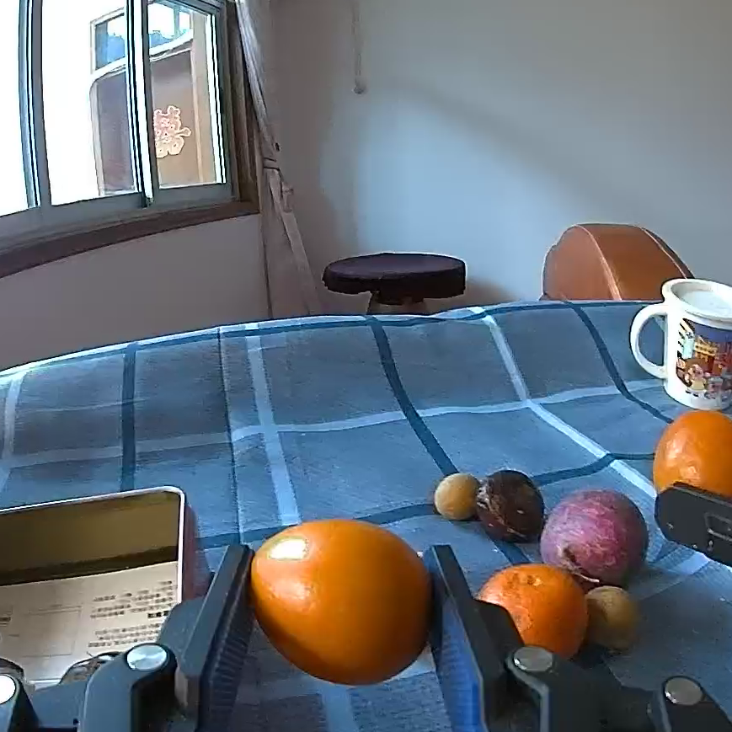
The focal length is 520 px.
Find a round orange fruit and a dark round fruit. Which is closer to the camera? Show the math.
Round orange fruit: pixel (340, 595), depth ≈ 9.3 cm
Dark round fruit: pixel (509, 504), depth ≈ 25.4 cm
Depths: 9.3 < 25.4
Answer: round orange fruit
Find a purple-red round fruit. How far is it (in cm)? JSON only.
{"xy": [593, 535], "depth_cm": 19.6}
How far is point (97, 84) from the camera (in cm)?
136.2
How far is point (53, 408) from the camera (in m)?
0.369
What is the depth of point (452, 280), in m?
2.070
